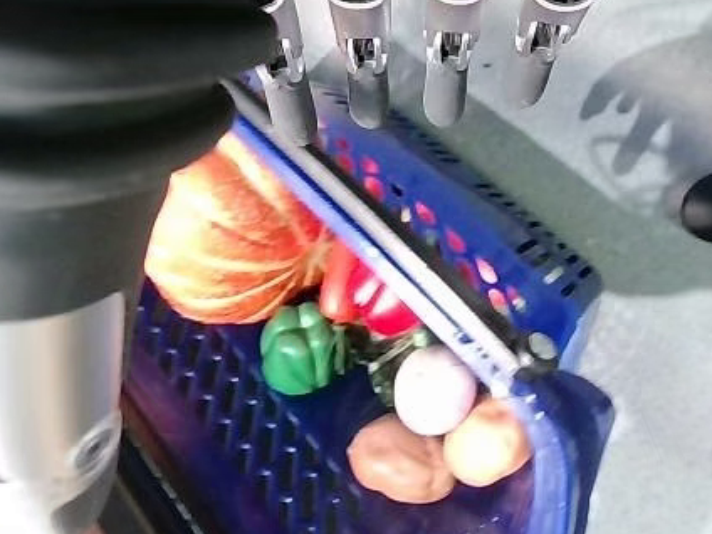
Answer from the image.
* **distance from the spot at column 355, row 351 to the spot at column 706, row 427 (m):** 0.391
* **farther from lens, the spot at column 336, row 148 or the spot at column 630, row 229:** spot at column 630, row 229
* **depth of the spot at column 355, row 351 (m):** 0.511
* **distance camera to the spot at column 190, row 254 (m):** 0.428
